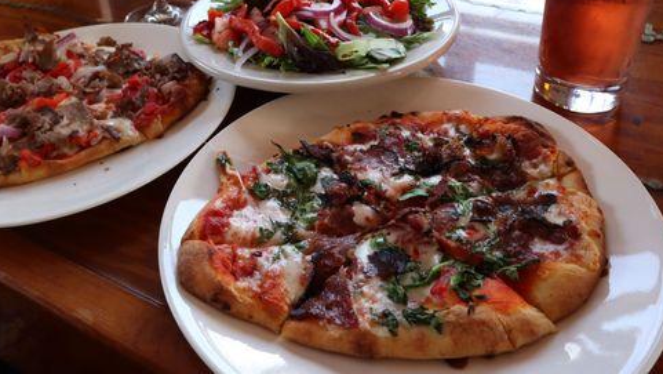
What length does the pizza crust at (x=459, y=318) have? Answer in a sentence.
That's around 217 millimetres.

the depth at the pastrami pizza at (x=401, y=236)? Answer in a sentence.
That's 424 millimetres.

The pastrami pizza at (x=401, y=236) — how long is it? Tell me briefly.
Best guess, 239 millimetres.

